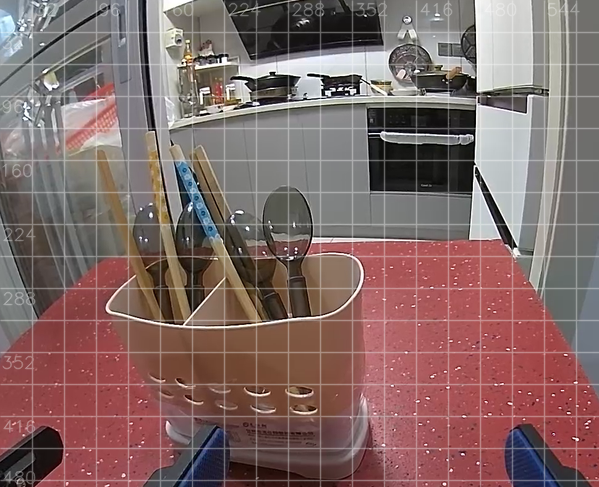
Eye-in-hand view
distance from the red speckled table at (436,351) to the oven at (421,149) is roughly 166 cm
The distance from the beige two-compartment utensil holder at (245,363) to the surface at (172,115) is 249 cm.
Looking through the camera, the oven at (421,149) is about 182 cm away.
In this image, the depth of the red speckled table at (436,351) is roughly 33 cm.
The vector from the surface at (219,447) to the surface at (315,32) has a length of 255 cm.
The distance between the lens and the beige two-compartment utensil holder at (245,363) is 19 cm.
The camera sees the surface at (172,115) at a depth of 235 cm.
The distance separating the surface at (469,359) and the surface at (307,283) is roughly 18 cm.
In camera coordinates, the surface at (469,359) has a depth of 31 cm.
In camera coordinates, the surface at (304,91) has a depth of 218 cm.
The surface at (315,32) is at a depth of 220 cm.
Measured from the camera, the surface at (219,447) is 10 cm away.
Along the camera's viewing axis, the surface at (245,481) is 23 cm out.
